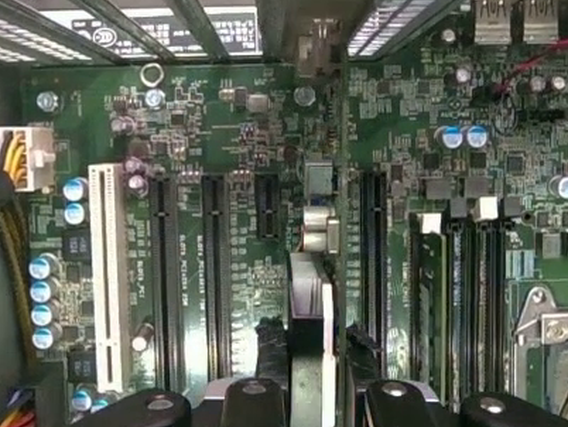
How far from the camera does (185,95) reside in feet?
0.702

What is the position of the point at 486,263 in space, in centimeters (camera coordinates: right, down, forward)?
(7.9, 1.9, 21.8)

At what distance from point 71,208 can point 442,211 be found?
14.3cm

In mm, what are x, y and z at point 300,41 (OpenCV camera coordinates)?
(5, -56, 177)

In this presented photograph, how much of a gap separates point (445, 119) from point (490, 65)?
2.7 centimetres

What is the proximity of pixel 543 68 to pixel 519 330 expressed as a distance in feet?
0.342

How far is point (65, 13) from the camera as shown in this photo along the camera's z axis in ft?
0.444

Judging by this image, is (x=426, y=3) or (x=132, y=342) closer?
(x=426, y=3)

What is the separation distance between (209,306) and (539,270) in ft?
0.434

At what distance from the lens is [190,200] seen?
0.219 metres

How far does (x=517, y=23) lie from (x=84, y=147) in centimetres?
17.1

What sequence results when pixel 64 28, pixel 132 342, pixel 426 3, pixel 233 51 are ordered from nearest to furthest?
pixel 426 3, pixel 64 28, pixel 233 51, pixel 132 342

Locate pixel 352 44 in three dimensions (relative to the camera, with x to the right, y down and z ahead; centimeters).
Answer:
(2.3, -5.6, 18.0)

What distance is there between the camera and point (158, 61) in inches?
8.30

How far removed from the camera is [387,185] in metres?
0.219

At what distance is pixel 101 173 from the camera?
20.5cm

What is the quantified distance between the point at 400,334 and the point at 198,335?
80mm

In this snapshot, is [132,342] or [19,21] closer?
[19,21]

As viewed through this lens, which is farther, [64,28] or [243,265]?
[243,265]

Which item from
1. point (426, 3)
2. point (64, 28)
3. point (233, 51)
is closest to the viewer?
point (426, 3)

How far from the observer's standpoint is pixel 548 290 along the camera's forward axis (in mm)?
224

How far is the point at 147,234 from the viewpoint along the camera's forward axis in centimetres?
21.9

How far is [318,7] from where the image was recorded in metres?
0.134
